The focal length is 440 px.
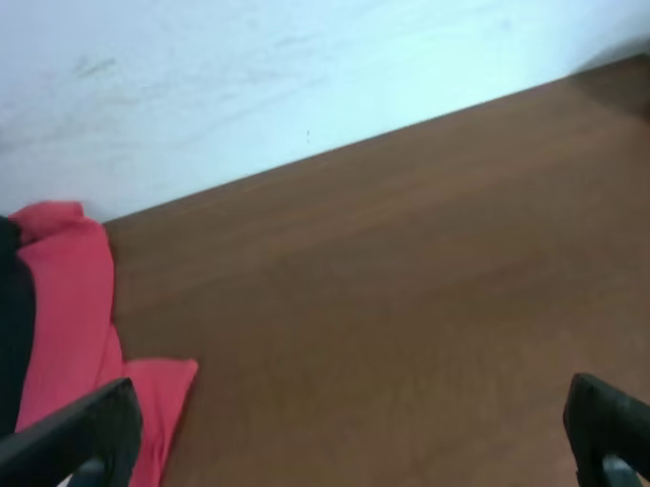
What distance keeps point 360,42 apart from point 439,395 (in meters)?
0.371

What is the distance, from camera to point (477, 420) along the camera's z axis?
313 millimetres

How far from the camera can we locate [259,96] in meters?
0.490

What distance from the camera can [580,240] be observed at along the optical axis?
40.2cm

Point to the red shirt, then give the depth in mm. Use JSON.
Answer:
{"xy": [71, 318], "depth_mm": 424}

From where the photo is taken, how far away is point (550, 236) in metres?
0.412

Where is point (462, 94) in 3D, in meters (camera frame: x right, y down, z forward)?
(0.179, -0.195, 0.560)

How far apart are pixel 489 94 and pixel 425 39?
0.132 meters

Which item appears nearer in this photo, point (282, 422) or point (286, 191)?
point (282, 422)

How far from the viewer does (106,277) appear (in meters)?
0.463

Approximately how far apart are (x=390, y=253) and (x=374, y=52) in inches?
9.19

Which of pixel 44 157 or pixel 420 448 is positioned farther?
pixel 44 157

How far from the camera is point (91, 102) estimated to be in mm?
448

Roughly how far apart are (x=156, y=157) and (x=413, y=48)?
318mm

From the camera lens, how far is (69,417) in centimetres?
7.7

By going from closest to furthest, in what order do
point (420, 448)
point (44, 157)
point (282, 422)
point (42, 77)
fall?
point (420, 448) → point (282, 422) → point (42, 77) → point (44, 157)

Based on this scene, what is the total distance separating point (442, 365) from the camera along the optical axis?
0.346 meters

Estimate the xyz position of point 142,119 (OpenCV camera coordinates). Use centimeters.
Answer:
(-19.0, -13.0, 47.3)
